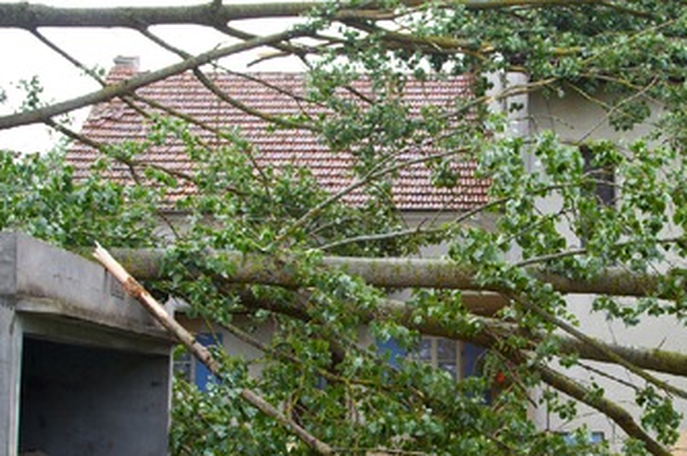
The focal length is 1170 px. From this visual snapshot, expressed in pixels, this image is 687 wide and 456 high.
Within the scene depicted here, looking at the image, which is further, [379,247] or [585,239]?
[379,247]

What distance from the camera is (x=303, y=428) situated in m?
8.70

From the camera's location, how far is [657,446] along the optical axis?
9.93m

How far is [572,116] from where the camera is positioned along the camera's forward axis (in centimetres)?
1501

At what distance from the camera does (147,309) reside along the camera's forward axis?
9.25 meters

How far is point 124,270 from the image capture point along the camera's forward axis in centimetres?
954

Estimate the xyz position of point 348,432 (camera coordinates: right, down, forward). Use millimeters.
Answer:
(39, 1522, 8730)

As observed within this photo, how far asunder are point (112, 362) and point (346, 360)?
3.41m

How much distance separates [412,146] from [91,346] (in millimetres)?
3703

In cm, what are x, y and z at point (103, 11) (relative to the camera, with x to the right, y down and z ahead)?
(-254, -232, 1301)

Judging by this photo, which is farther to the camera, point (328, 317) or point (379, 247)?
point (379, 247)

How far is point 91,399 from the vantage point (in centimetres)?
1159

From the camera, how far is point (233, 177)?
1197 centimetres

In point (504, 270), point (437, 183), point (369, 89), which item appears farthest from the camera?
point (369, 89)

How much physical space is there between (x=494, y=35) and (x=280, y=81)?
7.66m

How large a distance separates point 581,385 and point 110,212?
4356 millimetres

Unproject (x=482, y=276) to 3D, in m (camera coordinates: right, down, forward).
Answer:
(1.07, 0.37, 9.01)

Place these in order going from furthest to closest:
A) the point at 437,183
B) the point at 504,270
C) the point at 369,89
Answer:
1. the point at 369,89
2. the point at 437,183
3. the point at 504,270

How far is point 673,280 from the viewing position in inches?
354

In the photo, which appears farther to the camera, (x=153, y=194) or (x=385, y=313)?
(x=153, y=194)

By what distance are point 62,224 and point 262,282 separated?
5.42 ft

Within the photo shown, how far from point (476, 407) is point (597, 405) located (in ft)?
5.23

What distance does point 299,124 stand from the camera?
1229 centimetres
